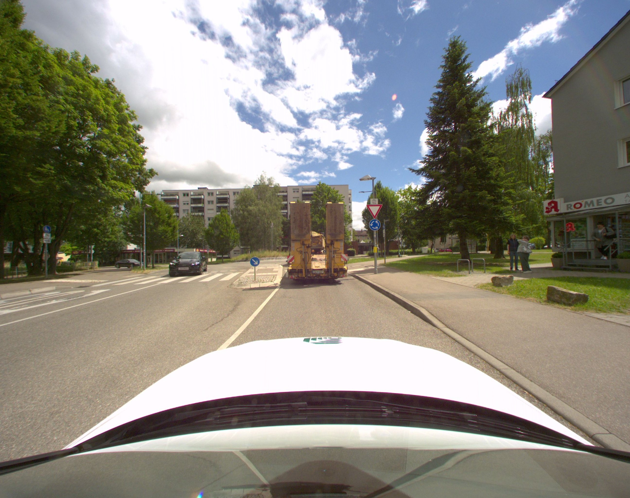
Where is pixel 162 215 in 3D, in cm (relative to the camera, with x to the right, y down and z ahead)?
(-1481, -298, 2225)

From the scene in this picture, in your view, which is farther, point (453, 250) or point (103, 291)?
point (453, 250)

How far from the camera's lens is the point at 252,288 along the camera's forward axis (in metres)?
9.61

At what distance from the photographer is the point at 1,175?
1096cm

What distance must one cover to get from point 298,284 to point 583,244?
48.8ft

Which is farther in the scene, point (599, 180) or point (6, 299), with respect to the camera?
point (599, 180)

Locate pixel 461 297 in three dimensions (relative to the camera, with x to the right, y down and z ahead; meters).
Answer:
(3.85, 1.32, 6.39)

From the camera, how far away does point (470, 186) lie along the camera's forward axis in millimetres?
15515

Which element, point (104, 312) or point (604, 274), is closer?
point (104, 312)

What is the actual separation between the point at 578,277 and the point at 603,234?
15.4ft

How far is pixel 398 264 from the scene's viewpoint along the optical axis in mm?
16807

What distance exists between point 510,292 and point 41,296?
1595cm

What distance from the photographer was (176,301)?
732 cm

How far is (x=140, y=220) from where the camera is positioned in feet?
70.9

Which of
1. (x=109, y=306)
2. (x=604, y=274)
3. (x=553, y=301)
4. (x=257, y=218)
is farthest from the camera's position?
(x=257, y=218)

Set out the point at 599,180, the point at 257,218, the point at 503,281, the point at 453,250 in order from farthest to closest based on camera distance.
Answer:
1. the point at 257,218
2. the point at 453,250
3. the point at 599,180
4. the point at 503,281

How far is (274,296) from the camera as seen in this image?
770 cm

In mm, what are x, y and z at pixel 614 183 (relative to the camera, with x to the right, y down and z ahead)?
(13942, -2967, 11136)

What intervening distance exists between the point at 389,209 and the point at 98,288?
27908 mm

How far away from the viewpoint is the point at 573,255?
11.2 m

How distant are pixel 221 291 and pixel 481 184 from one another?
54.5 feet

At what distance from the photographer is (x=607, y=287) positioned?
639 cm

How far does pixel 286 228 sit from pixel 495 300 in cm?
4971
